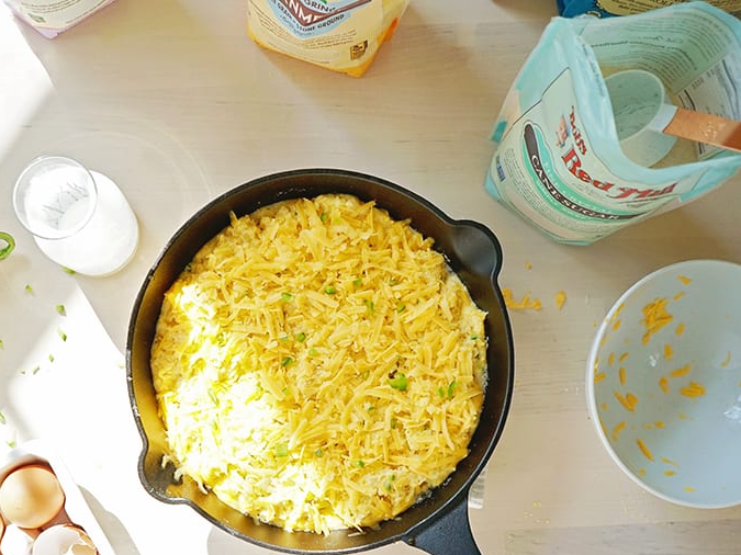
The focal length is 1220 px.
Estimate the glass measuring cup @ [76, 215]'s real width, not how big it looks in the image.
2.7 in
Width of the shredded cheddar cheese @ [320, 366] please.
8.9 in
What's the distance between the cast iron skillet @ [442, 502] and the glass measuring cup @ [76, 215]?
12.7 in
